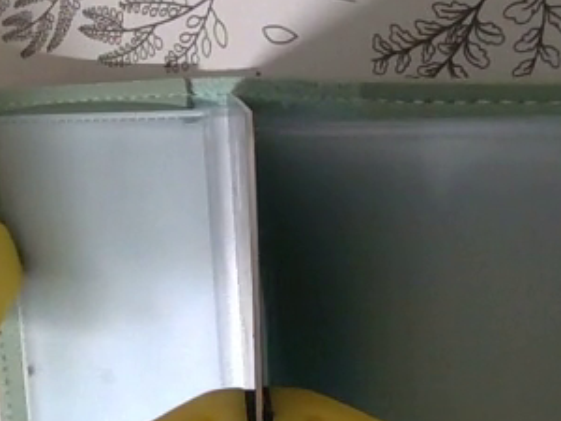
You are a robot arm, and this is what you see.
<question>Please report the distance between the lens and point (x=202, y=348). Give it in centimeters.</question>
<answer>13.4 cm.</answer>
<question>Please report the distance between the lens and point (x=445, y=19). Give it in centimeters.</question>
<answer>10.4 cm.</answer>
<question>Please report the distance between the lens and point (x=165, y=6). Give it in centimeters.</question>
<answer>13.2 cm.</answer>
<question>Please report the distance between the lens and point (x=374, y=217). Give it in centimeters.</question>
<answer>10.1 cm.</answer>
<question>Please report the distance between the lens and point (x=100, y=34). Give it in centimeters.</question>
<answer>14.4 cm.</answer>
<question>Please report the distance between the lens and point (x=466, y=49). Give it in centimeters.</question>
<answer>10.3 cm.</answer>
